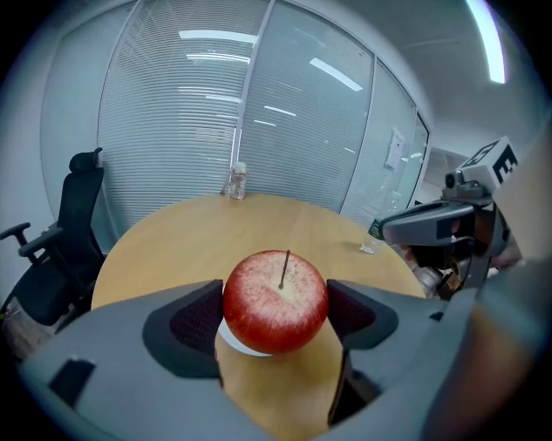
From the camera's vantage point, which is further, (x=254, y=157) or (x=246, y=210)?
(x=254, y=157)

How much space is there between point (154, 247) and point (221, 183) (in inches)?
26.52

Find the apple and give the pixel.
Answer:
(276, 300)

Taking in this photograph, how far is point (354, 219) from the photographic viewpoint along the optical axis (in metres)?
1.425

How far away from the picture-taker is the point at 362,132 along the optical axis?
3.121 ft

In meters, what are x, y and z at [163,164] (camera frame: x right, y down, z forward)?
(-0.707, -0.354, 0.639)

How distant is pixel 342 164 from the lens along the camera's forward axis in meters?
1.043

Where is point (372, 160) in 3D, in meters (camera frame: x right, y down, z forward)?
(1.017, -0.628, 1.129)

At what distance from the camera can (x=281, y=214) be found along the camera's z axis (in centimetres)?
56.1

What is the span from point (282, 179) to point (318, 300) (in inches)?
37.39

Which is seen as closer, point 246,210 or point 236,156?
point 246,210

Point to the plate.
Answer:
[238, 345]

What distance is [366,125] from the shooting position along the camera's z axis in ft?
3.037

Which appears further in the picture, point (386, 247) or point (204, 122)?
point (204, 122)

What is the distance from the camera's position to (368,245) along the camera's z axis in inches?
15.57

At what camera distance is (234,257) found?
0.937 ft

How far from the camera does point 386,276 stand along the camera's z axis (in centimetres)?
30.4

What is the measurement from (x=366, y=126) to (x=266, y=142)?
0.992 meters
